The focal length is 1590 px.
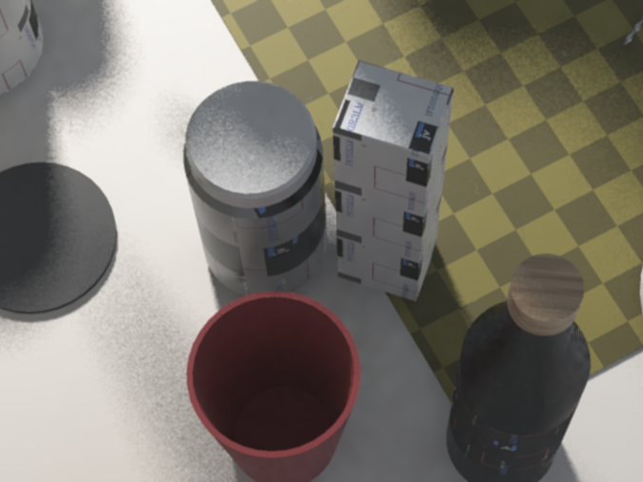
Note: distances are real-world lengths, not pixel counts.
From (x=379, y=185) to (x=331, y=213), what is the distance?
15.3cm

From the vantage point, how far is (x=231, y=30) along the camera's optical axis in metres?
0.968

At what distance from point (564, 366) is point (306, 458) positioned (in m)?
0.144

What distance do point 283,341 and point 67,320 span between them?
144 mm

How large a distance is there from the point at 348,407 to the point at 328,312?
0.050m

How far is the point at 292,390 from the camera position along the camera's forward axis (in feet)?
2.876

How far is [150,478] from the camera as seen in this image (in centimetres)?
86.3

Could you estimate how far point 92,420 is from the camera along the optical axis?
2.877 feet

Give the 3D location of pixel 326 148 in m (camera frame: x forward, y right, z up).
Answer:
(0.936, 0.003, 0.054)

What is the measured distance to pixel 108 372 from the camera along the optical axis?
0.887 m

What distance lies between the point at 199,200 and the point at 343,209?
0.073 metres

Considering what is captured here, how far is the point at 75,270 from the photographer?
90.7cm

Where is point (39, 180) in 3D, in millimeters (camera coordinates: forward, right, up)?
(929, -165, 36)

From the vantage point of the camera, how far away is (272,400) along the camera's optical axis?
2.870ft

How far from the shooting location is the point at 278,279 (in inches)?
34.35

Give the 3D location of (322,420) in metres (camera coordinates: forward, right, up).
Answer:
(0.870, 0.001, -0.098)

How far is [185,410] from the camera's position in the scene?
0.878 metres

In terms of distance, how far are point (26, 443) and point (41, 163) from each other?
168 mm
